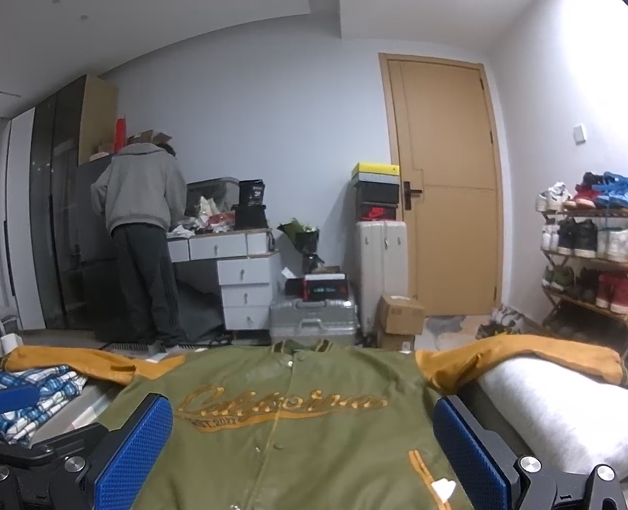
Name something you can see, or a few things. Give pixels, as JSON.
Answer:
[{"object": "grey pillow", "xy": [574, 408]}]

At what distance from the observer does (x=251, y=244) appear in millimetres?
1795

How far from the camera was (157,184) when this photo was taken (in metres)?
1.385

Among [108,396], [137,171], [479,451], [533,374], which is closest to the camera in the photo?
[479,451]

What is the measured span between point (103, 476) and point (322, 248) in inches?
80.72

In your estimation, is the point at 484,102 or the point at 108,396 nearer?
the point at 108,396

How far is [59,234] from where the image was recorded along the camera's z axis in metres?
1.780

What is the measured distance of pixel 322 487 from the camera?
0.272m

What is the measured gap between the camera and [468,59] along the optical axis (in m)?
1.897

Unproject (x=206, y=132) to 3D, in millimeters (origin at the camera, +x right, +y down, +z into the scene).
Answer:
(-758, -910, 2065)

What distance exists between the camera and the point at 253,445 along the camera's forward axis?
356mm

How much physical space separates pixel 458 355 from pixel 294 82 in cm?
212.0

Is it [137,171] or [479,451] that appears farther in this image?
[137,171]

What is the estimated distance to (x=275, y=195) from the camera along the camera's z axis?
208.8 centimetres

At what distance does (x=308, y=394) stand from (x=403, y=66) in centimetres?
231.3

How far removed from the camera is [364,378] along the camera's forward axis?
1.733 feet

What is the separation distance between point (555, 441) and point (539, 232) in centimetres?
184.3

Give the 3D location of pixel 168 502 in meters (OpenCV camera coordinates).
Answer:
(-0.162, 0.266, 0.237)
